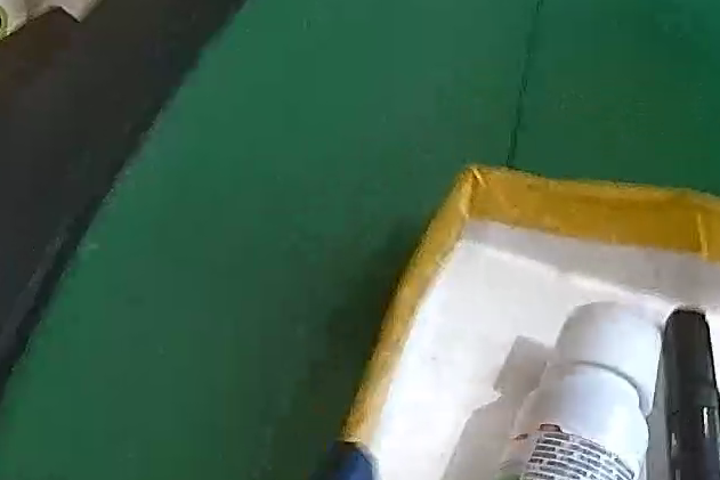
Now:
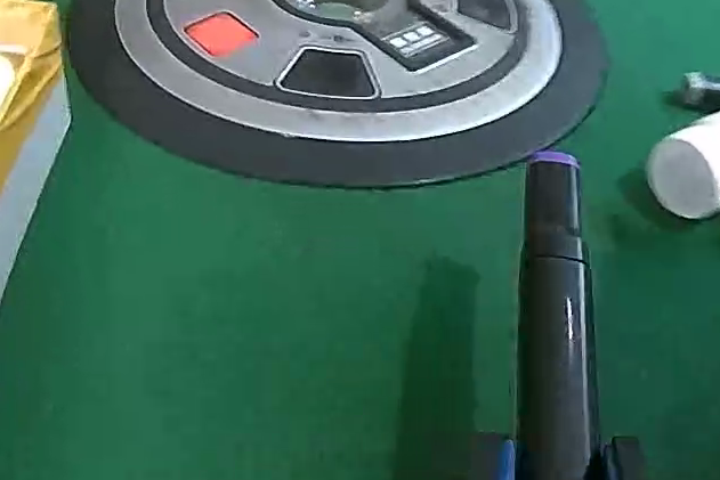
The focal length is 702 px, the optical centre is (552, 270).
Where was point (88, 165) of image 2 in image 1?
out of view
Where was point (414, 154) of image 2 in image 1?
out of view
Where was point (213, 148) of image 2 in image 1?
out of view
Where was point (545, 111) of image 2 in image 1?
out of view
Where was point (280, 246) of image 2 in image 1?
out of view
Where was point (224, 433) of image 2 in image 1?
out of view
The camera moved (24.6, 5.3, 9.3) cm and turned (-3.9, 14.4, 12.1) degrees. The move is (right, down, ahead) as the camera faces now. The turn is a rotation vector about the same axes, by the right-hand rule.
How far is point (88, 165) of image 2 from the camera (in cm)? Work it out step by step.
In image 1: out of view, so can't triangulate
Estimated depth: about 18.9 cm
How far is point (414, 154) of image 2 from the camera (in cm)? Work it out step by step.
In image 1: out of view, so can't triangulate
Estimated depth: about 23.5 cm
